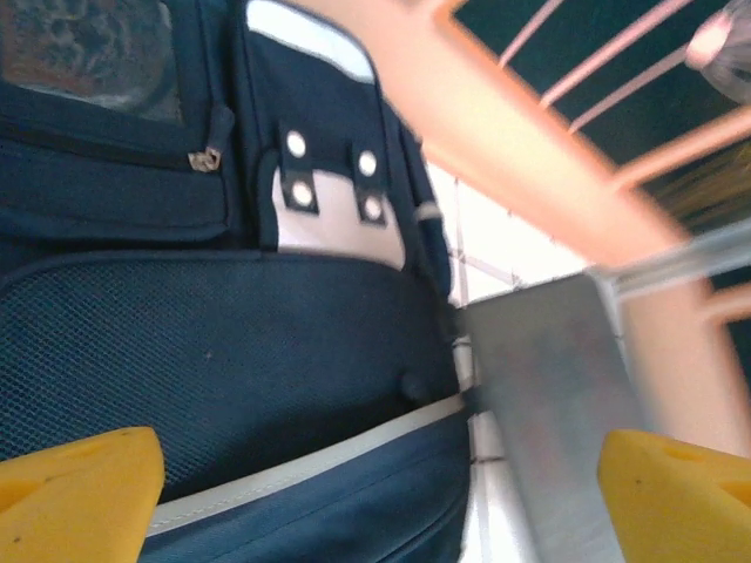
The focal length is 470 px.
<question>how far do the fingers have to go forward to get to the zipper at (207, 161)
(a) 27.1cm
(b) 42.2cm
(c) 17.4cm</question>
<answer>c</answer>
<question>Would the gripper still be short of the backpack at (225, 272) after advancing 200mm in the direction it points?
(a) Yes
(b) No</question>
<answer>b</answer>
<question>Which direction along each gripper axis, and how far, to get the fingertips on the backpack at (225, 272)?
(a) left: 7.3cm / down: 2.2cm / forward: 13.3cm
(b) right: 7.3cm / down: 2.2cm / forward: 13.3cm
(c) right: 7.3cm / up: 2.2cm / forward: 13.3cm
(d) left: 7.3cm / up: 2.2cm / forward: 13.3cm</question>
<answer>a</answer>
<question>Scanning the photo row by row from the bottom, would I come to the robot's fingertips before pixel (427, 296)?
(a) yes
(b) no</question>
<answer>a</answer>
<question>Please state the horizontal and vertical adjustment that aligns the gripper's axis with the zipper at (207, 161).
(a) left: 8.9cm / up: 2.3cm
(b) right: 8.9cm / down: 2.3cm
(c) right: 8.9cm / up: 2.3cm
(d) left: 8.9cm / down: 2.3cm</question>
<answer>a</answer>
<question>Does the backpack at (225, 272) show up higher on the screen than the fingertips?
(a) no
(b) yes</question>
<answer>b</answer>
